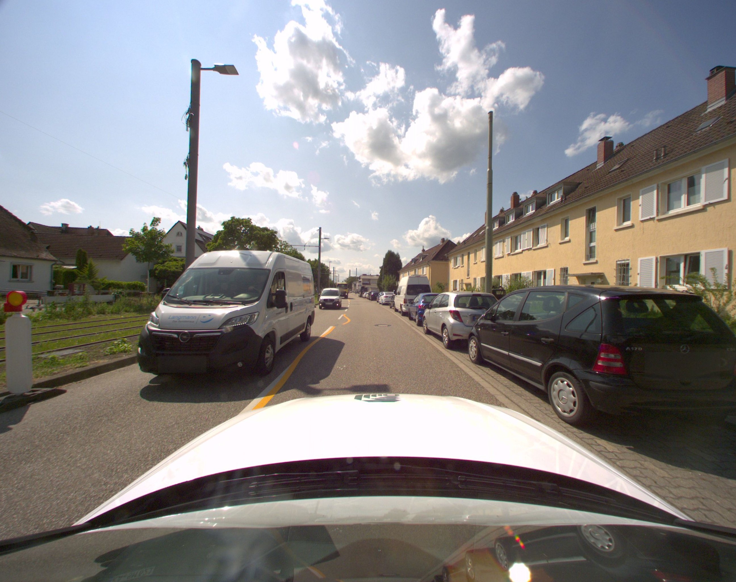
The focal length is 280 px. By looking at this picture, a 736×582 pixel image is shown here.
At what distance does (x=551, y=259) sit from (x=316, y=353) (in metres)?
16.5

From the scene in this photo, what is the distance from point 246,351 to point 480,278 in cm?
2556

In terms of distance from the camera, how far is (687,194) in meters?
10.3

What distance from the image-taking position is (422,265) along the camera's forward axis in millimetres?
48599

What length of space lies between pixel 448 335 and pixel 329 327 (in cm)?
593

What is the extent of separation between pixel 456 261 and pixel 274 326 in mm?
31985

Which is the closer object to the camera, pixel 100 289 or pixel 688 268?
pixel 688 268

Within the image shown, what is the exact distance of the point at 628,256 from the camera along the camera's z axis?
1219 centimetres

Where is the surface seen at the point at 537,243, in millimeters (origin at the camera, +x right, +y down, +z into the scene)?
(11184, -3098, 18678)

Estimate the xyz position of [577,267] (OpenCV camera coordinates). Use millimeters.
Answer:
(11140, -1184, 15028)

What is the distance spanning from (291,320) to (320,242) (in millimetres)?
32317

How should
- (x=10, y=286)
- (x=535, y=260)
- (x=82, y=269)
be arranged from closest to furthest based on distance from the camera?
(x=535, y=260) → (x=10, y=286) → (x=82, y=269)

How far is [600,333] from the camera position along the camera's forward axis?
284 centimetres

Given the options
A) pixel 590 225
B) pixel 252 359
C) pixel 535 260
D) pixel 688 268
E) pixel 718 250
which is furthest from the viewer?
pixel 535 260

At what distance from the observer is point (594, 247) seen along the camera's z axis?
14.3 m

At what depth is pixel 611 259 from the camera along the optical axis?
13017 millimetres

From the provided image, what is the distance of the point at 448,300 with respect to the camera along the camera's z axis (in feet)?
24.6

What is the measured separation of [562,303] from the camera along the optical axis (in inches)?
137

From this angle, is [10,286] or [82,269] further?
[82,269]

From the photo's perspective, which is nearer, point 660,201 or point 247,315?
point 247,315

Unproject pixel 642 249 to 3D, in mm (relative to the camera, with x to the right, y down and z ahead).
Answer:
(11362, -1664, 11611)

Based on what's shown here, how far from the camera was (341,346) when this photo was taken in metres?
7.50

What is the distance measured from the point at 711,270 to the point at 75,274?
44.2 metres
